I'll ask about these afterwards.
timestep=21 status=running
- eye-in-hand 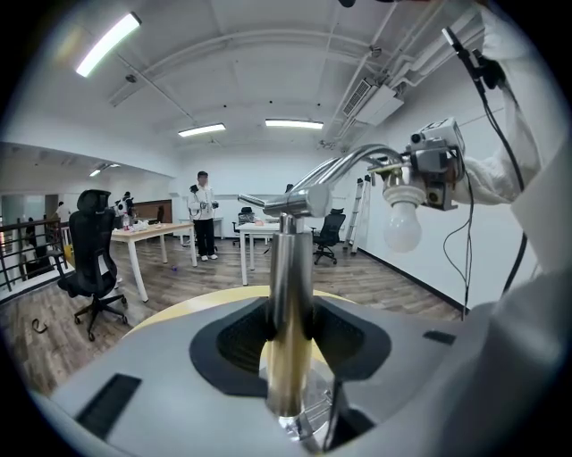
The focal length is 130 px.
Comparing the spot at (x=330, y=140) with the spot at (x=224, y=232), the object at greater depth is the spot at (x=224, y=232).
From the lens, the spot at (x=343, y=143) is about 3.52 m away.
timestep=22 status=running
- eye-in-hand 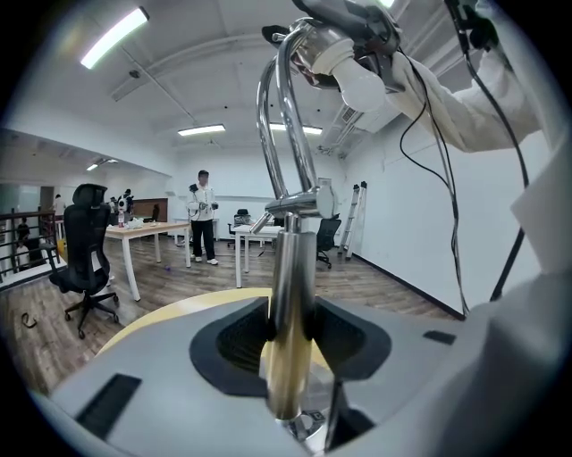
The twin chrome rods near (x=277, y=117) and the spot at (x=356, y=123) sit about 1.88 m from each other.
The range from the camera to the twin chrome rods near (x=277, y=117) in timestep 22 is 2.76 m.
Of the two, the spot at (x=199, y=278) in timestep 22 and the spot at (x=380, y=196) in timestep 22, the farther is the spot at (x=380, y=196) in timestep 22.
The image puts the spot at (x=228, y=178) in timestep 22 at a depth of 3.92 m.
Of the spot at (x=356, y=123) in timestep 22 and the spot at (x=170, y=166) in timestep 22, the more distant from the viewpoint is the spot at (x=170, y=166) in timestep 22.
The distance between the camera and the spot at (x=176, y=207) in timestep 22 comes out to 3.83 m.
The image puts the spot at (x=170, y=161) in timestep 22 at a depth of 3.35 m.
